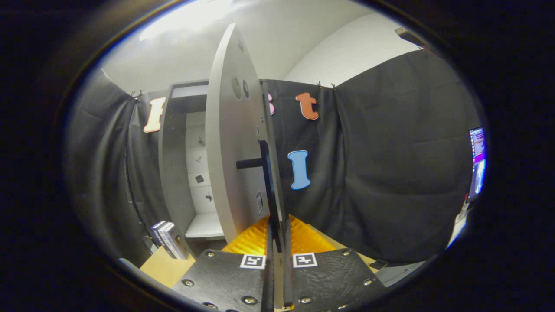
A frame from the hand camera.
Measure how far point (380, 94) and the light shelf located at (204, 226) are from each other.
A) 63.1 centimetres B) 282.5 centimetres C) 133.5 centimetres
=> C
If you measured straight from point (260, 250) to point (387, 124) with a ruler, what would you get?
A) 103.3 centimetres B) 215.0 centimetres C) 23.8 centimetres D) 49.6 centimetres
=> A
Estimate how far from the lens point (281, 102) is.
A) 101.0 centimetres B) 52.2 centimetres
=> A
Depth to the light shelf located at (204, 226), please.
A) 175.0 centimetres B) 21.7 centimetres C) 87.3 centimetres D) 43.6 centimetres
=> D
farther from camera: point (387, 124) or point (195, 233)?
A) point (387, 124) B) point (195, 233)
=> A
